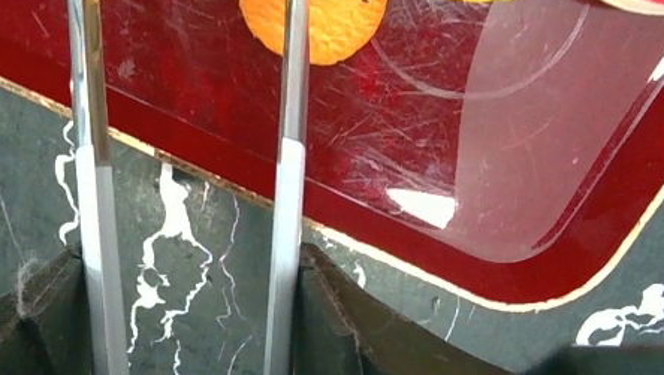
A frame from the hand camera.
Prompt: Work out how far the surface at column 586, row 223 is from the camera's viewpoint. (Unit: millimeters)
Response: About 216 millimeters from the camera.

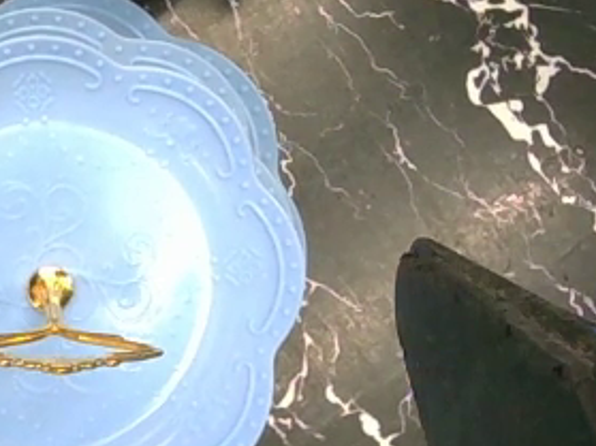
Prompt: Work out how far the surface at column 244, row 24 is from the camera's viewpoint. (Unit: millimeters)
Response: About 505 millimeters from the camera.

